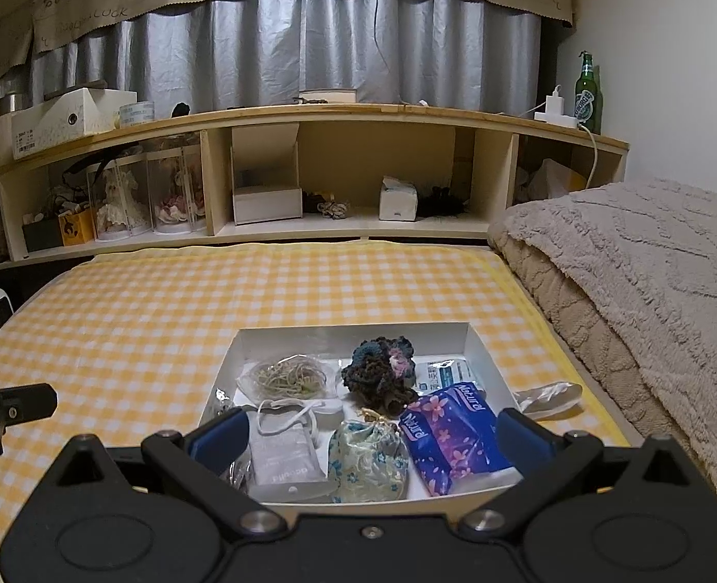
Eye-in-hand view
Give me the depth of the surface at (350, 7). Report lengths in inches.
Maybe 34.5 inches.
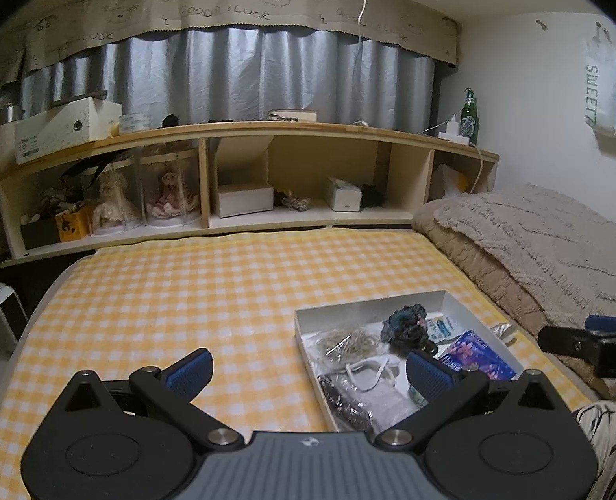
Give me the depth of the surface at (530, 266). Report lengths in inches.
Maybe 20.7 inches.
